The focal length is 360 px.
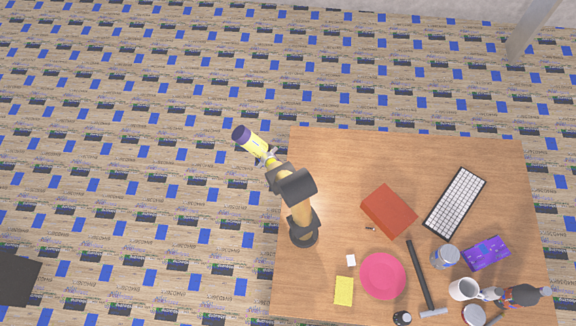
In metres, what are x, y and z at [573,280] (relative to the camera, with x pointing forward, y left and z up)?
(2.212, -1.758, -0.725)

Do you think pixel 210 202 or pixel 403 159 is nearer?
pixel 403 159

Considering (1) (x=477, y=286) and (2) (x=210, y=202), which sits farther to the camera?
(2) (x=210, y=202)

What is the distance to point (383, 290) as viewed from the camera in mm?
1479

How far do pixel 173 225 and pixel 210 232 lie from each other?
0.27 m

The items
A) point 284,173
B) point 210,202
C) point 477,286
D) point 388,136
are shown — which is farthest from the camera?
point 210,202

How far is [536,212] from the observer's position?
7.898 feet

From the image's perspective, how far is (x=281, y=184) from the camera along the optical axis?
1158mm

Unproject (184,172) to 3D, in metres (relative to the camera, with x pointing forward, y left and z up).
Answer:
(2.662, 0.767, -0.068)

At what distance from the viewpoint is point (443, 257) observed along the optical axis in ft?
4.58

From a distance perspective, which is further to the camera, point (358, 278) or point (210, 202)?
point (210, 202)

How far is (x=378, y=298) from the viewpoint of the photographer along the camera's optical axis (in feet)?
4.78

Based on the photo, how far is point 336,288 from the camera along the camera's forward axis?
146.5 cm

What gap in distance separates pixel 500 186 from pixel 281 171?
1.05 m

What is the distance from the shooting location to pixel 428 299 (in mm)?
1438

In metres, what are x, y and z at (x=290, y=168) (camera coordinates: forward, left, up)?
(1.368, -0.009, -0.022)

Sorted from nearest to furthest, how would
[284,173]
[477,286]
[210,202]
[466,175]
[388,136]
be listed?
1. [284,173]
2. [477,286]
3. [466,175]
4. [388,136]
5. [210,202]

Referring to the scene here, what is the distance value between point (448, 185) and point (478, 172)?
0.567ft

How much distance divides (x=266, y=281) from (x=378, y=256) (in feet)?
3.25

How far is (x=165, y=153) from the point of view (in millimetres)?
2740

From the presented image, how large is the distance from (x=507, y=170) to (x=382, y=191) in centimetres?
63.1

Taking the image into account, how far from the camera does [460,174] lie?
5.495 ft

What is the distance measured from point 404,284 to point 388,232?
0.21m
